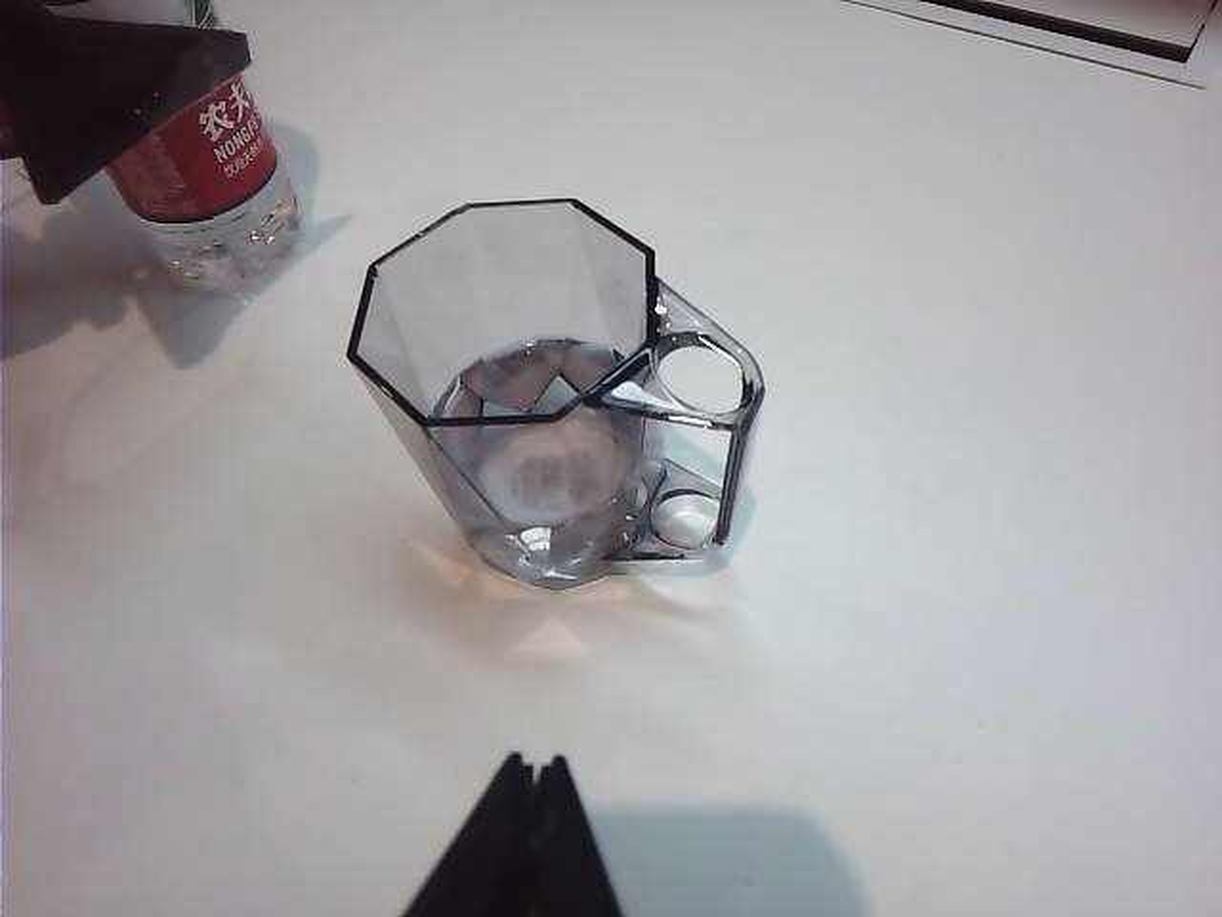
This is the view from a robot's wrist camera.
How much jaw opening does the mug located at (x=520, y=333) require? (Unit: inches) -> Somewhere near 3.3 in.
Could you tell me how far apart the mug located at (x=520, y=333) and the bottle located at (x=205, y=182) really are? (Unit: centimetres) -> That's roughly 15.4 cm.
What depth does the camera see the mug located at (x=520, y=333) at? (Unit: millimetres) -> The camera is 273 mm from the mug located at (x=520, y=333).
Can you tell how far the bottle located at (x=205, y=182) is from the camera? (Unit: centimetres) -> Approximately 33.1 cm.
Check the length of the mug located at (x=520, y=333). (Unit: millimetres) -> Somewhere around 124 mm.
